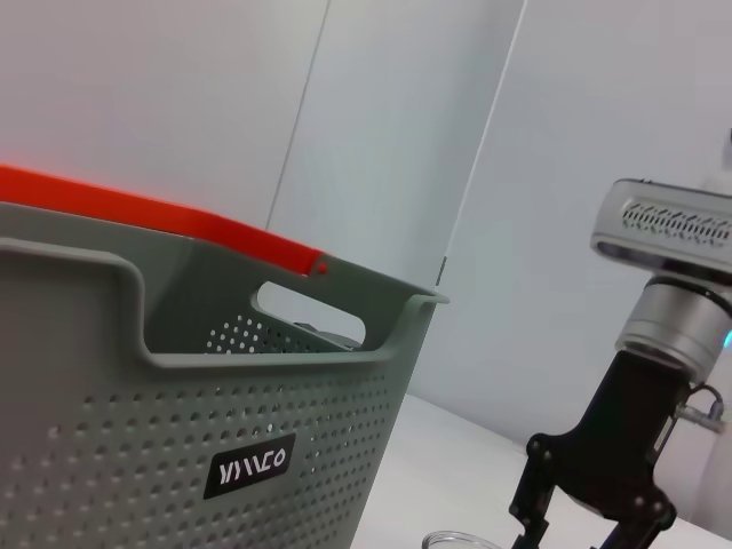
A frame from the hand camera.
Distance of the spot at <98, 238> from camera < 30 cm? -> no
What depth would a depth sensor at the camera report for the spot at <631, 159>? Round it. Reply in plain English. -> It's about 88 cm away.
Has the spot at <165, 124> got more than 120 cm of space between it and the camera? -> no
What's the camera depth reading for the spot at <629, 70>? Round it. Reply in plain English. -> Depth: 89 cm.
From this vantage point, how far off is the spot at <573, 332>? Round it. Reply in plain English. -> That's 91 cm.
Estimate how far the spot at <631, 159> lies from the spot at <573, 332> in the physical scene. Round it. Reply in plain English. -> The distance is about 23 cm.
What distance separates the spot at <32, 380> from the camera? Round it. Reply in plain English. -> That's 23 cm.
